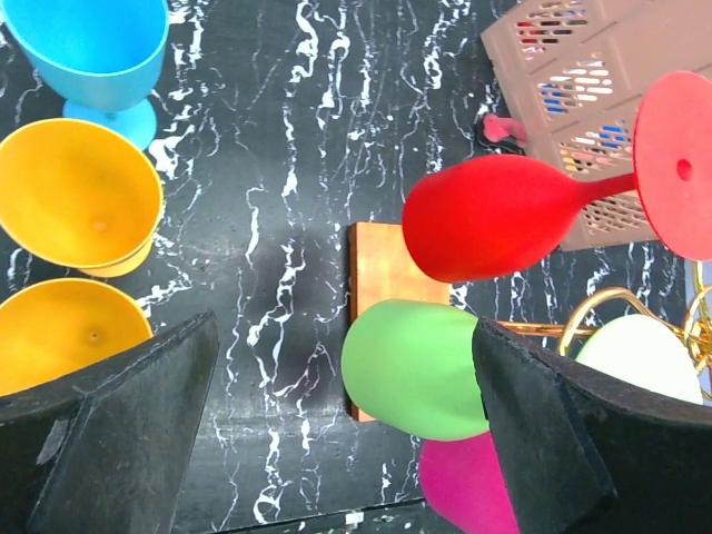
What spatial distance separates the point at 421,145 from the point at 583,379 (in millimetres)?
481

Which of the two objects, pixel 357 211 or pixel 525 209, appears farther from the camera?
pixel 357 211

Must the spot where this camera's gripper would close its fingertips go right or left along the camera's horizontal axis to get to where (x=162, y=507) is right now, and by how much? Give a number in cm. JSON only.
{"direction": "left", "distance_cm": 4.4}

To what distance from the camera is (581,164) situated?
1.789 ft

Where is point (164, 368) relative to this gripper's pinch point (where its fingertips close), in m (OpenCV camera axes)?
(-0.043, 0.005, -0.043)

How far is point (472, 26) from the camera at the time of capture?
0.585m

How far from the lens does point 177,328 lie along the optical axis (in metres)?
0.125

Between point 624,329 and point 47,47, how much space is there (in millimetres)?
356

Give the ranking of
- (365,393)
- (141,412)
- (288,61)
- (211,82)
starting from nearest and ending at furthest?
1. (141,412)
2. (365,393)
3. (211,82)
4. (288,61)

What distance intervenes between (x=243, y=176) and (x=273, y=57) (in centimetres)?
13.7

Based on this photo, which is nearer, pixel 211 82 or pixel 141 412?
pixel 141 412

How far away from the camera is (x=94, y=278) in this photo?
1.237 feet

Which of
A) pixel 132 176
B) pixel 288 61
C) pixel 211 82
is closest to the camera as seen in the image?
pixel 132 176

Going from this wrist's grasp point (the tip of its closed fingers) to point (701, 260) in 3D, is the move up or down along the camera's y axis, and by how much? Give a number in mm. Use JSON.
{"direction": "up", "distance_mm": 22}

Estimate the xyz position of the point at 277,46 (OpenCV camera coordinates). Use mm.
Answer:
(-76, -241, 466)

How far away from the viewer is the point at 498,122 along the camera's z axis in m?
0.564

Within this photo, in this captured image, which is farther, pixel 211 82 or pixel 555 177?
pixel 211 82

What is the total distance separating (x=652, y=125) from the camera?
164 mm

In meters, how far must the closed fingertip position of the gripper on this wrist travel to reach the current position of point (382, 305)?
0.132

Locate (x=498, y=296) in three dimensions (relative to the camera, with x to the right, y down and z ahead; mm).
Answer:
(197, 34, 568)

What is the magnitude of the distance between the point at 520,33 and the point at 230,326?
0.499 meters

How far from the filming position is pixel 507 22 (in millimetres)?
549

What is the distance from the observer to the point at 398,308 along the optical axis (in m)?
0.262

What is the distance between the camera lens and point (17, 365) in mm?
259

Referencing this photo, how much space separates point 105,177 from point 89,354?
13.3 centimetres

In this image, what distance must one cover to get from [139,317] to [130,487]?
0.181 metres

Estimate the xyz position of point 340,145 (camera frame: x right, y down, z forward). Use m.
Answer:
(-0.008, -0.140, 0.488)
